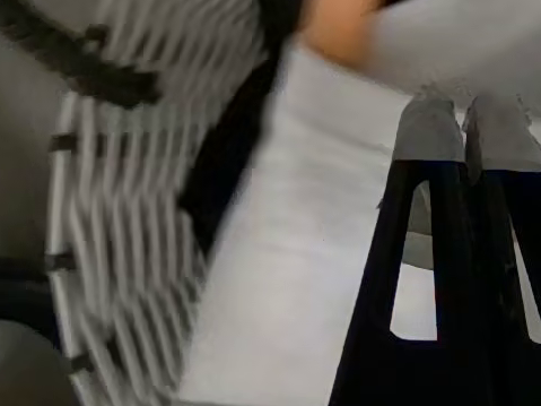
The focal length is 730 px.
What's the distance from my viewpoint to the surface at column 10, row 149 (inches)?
Around 25.5 inches

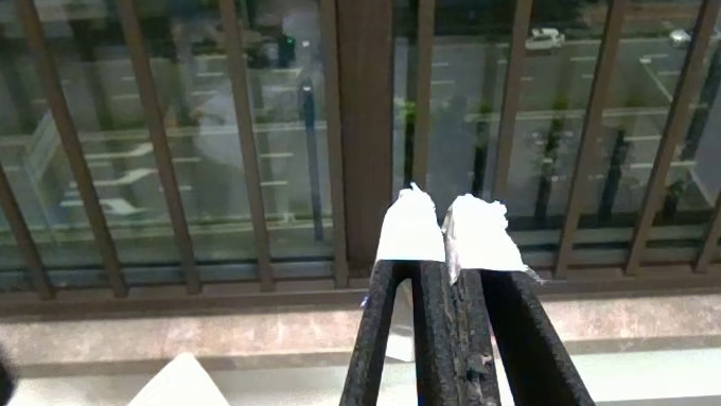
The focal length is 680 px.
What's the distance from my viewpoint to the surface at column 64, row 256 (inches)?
Around 45.5 inches

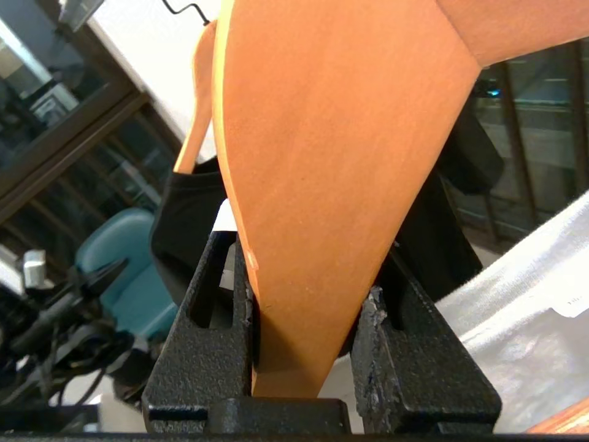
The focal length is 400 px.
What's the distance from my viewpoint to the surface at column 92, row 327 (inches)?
Around 23.4 inches

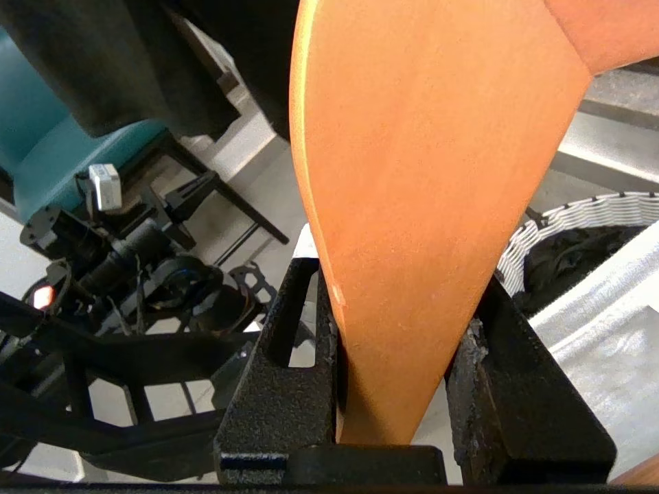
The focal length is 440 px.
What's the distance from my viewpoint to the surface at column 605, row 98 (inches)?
Around 33.2 inches

